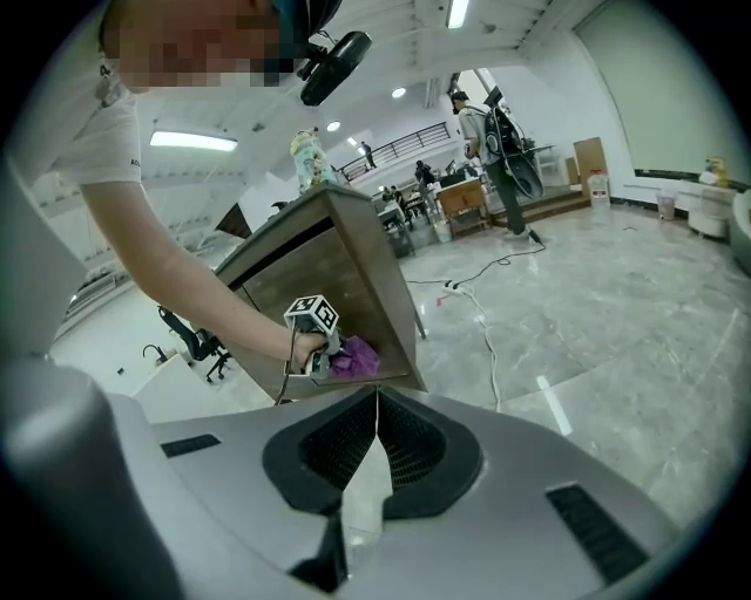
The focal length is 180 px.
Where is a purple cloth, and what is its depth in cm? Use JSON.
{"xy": [358, 359], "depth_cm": 45.0}
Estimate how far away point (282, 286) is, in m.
0.441
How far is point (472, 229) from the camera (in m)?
2.470
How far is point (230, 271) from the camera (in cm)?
44.6
